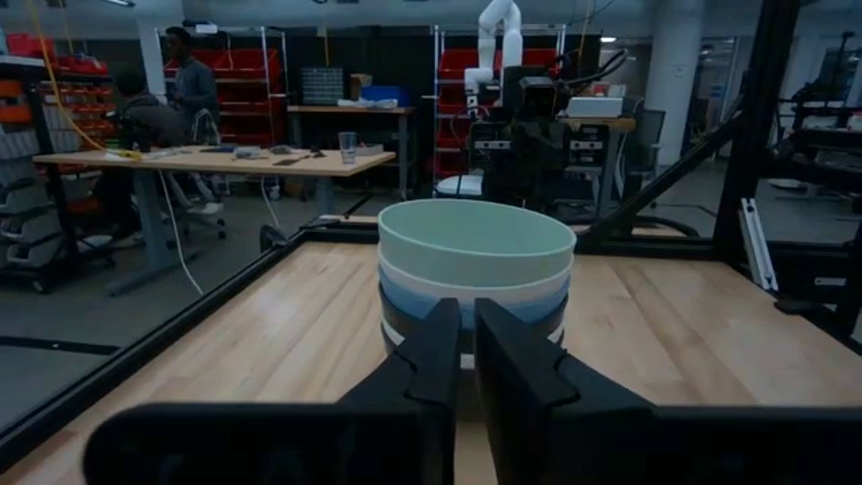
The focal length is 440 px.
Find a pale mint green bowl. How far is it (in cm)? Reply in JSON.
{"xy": [426, 228], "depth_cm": 39.0}
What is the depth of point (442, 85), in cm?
440.8
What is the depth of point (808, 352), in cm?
47.1
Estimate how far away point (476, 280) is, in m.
0.28
